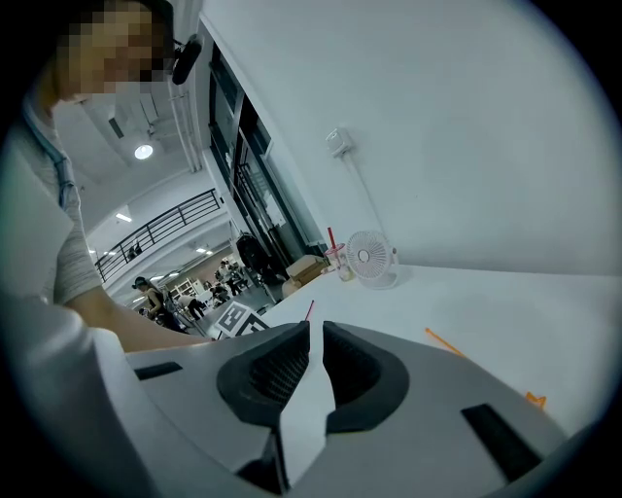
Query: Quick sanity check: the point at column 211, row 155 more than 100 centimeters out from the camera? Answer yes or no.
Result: Yes
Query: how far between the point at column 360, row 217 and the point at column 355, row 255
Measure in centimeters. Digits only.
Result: 22.8
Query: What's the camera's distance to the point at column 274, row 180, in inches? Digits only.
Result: 65.8
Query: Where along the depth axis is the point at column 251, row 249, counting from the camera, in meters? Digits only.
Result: 3.044
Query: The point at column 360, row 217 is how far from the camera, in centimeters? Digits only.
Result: 60.6
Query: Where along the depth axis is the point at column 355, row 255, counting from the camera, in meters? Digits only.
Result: 0.453
